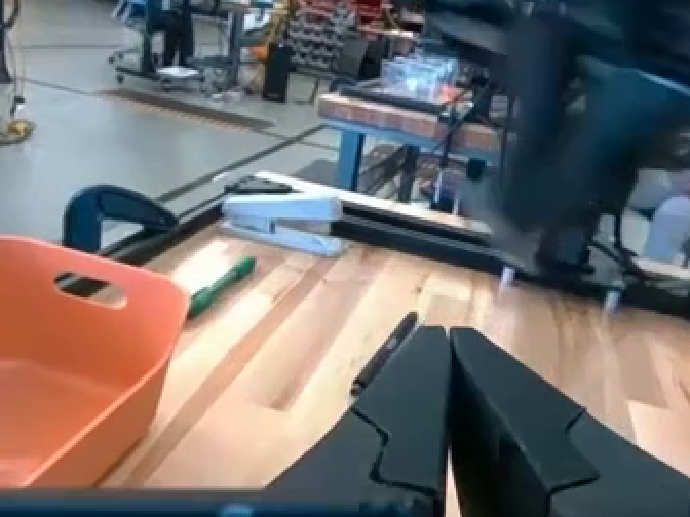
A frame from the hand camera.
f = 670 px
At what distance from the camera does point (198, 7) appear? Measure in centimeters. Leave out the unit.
510.8
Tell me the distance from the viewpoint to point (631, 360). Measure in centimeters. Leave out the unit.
55.2
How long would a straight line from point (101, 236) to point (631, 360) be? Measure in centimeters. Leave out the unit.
48.5
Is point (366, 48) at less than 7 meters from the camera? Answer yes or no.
Yes.
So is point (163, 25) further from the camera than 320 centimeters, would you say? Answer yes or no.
Yes.
